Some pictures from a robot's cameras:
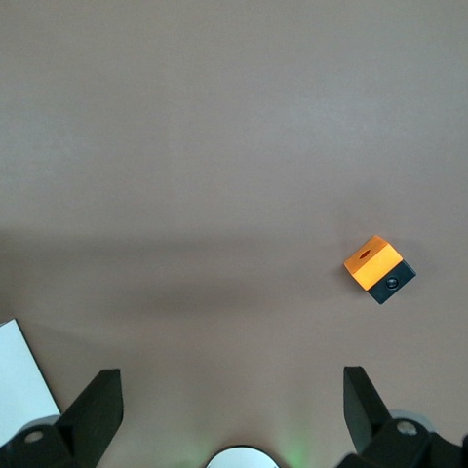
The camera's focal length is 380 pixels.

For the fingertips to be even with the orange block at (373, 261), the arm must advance 39.0 cm.
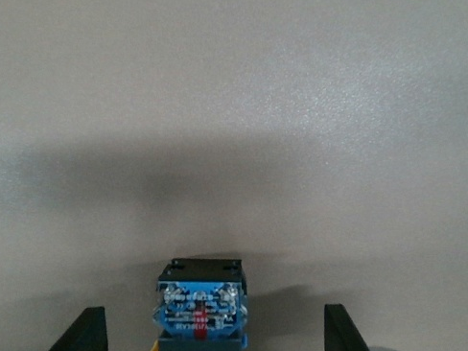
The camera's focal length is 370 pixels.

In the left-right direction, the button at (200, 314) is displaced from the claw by 0.5 cm left.
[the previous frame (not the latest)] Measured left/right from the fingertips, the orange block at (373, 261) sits 18.6 cm right.
